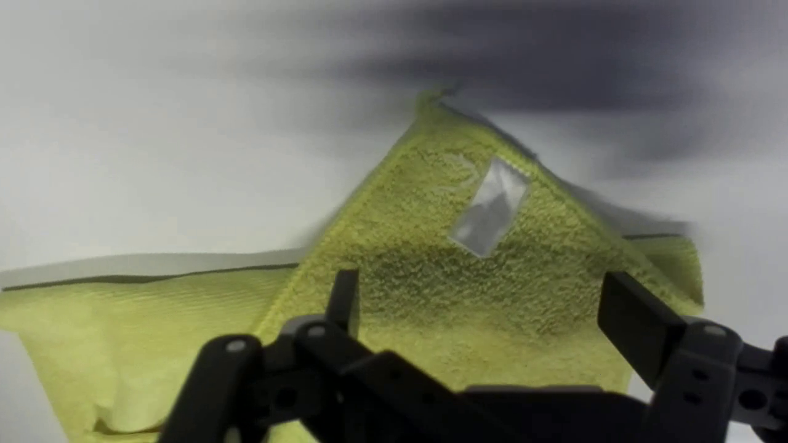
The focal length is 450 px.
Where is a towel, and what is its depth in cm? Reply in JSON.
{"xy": [425, 191], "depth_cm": 18.2}
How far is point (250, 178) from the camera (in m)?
0.19
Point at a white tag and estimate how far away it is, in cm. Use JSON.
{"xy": [490, 207], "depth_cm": 18.3}
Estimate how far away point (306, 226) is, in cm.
19.5
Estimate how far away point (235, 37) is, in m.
0.16
